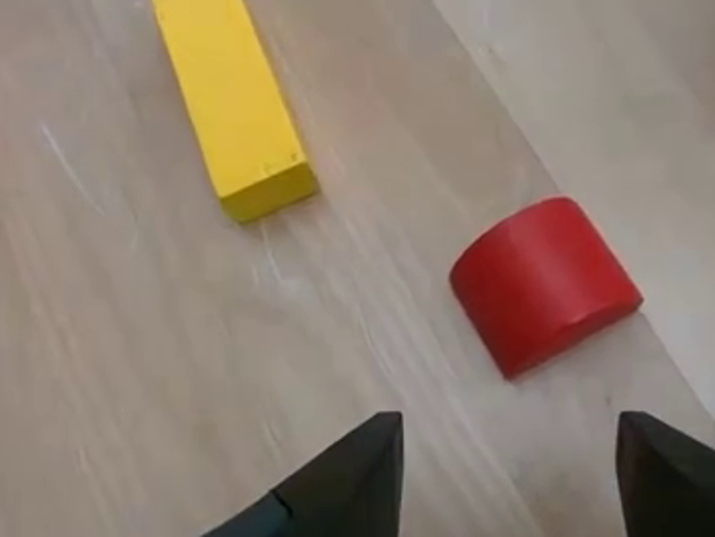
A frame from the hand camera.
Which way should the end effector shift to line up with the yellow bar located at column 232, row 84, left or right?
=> left
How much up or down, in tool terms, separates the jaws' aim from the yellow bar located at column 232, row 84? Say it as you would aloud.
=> up six centimetres
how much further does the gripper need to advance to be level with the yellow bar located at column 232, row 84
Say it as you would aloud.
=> nine centimetres
